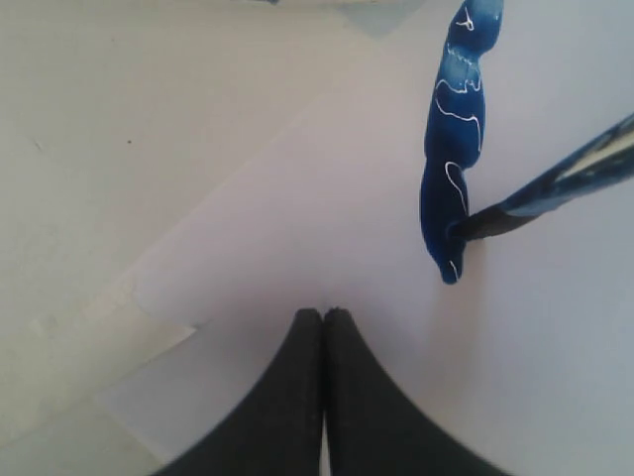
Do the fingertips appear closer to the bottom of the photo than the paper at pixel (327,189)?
Yes.
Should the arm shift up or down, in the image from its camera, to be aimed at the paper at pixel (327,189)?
Up.
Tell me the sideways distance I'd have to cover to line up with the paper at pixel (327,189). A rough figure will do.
Right 2 mm.
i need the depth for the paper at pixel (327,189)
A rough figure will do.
149 mm.
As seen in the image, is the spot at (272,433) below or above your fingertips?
Below.
